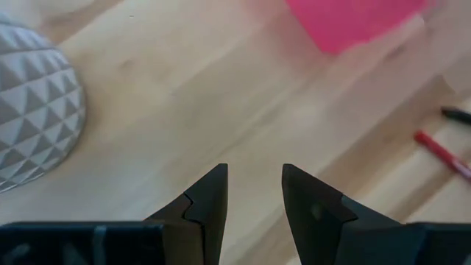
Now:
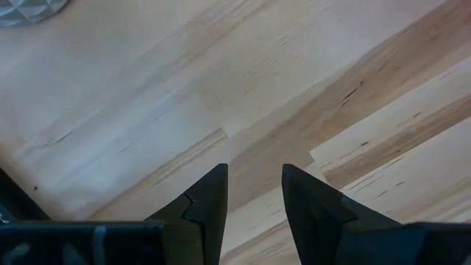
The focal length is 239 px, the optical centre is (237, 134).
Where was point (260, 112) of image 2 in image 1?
[234, 236]
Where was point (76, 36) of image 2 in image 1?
[67, 187]
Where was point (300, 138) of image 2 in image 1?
[273, 255]
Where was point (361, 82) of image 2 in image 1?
hidden
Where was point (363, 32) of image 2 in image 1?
[310, 161]
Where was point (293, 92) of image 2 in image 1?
[261, 215]
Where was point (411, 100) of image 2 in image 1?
hidden
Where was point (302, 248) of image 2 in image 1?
on the gripper
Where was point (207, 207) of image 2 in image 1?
on the gripper
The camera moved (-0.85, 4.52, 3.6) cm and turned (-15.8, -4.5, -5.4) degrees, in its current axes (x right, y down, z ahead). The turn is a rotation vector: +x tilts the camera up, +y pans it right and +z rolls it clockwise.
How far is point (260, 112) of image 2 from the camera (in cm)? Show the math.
Match in image 1: (234, 236)
Lens distortion: small
Corrected for the turn = (234, 236) rotated by (15.8, 4.5, 5.4) degrees = (246, 165)
Shift in y = 165 - 112 = 53 px
Pixels from centre = 165 - 134 = 31 px
Depth = (focal length · move down - pixels from centre · move ahead) / shift = (239 · 4.52 - 31 · 3.6) / 53 = (1080.28 - 111.6) / 53 = 968.68 / 53 = 18.3 cm
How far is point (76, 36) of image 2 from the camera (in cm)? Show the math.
Match in image 1: (67, 187)
Lens distortion: small
Corrected for the turn = (67, 187) rotated by (15.8, 4.5, 5.4) degrees = (95, 105)
Shift in y = 105 - 36 = 69 px
Pixels from centre = 105 - 134 = -29 px
Depth = (focal length · move down - pixels from centre · move ahead) / shift = (239 · 4.52 - (-29) · 3.6) / 69 = (1080.28 - (-104.4)) / 69 = 1184.68 / 69 = 17.2 cm
